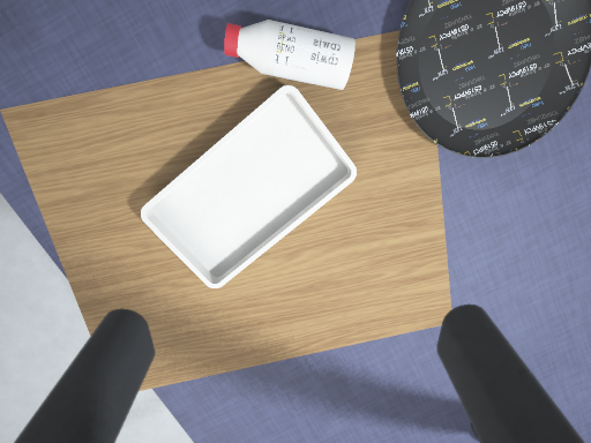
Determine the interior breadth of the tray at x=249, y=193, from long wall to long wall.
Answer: ~120 mm
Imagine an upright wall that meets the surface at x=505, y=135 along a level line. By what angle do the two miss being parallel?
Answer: ~68°
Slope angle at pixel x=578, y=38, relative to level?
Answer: ~28°
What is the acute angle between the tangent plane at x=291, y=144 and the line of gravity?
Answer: ~90°
